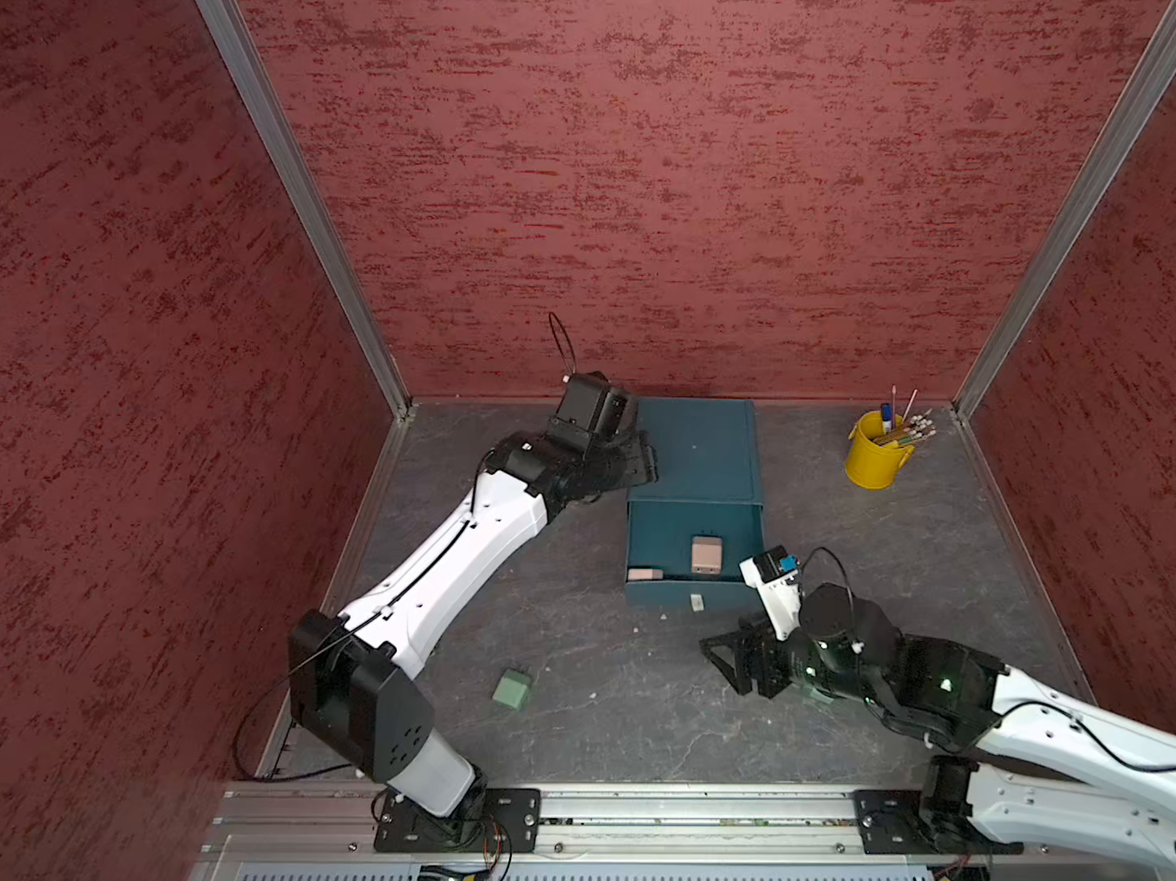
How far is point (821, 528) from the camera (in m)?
1.046
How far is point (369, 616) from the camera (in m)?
0.443
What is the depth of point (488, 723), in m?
0.833
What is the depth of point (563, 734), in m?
0.826
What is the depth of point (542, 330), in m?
1.128
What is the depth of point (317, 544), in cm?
98.1
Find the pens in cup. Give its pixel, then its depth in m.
(909, 427), 0.968 m
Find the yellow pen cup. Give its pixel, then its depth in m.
(872, 464), 1.059 m
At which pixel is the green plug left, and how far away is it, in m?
(513, 689), 0.842 m
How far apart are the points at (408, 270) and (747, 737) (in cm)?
93.6
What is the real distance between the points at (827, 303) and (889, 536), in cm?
43.5
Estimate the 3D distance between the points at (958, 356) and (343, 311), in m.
1.176
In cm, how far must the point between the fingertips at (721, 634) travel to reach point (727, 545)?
15.3
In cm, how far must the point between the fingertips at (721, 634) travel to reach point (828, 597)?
20.1
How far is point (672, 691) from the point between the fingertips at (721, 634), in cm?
20.7
